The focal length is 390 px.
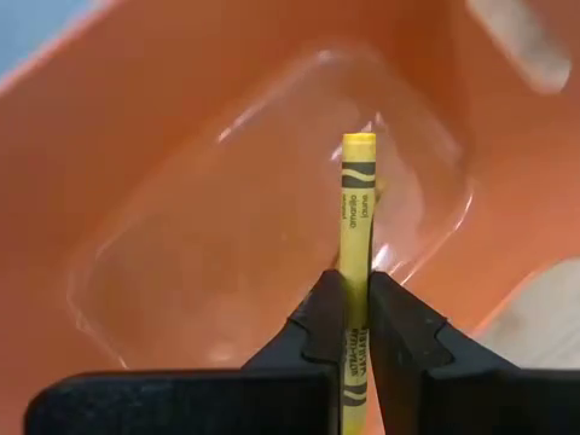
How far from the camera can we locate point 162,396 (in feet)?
0.118

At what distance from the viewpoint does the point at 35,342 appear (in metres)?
0.195

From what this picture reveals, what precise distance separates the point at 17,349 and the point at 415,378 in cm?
19.3

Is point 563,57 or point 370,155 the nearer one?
point 370,155

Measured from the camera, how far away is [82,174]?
7.06 inches

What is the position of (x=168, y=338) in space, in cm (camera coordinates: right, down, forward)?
(-7.0, 7.0, 23.2)

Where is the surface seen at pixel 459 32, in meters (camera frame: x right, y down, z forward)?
(0.081, -0.089, 0.181)

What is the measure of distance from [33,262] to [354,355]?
0.575 ft

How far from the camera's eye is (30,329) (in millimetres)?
196

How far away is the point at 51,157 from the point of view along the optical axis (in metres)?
0.156

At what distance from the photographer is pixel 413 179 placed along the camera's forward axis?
24.1 cm

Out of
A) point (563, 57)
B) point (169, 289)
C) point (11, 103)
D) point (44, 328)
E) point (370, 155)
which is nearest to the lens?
point (370, 155)

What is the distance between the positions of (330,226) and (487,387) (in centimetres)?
19.9

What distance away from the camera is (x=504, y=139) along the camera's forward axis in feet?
0.667

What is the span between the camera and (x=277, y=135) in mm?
236

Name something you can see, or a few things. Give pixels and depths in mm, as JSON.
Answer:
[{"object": "orange bin", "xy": [112, 156], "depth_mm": 186}, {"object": "wrapped shaft", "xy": [354, 289], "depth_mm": 95}, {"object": "yellow crayon", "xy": [354, 204], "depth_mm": 96}]

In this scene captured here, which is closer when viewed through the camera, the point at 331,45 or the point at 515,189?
the point at 515,189

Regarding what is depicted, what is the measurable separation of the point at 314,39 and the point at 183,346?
194mm
